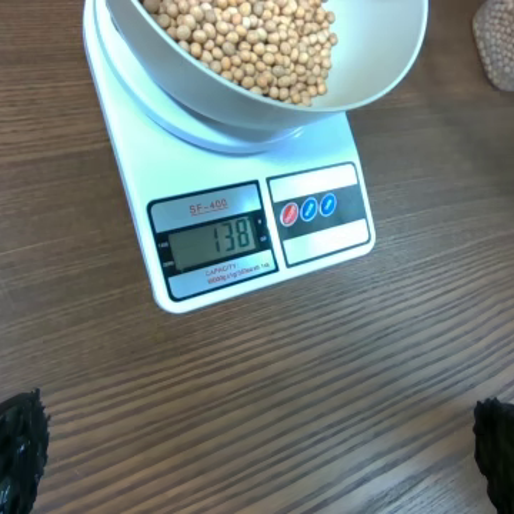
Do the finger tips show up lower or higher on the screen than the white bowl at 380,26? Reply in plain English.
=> The finger tips are lower in the image.
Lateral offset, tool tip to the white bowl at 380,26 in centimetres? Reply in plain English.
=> For the white bowl at 380,26: 6.0cm right.
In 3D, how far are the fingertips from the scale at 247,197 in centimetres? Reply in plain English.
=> About 18.7cm straight-line.
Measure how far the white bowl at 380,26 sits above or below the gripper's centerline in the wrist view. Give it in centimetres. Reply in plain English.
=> Just 7.5cm up.
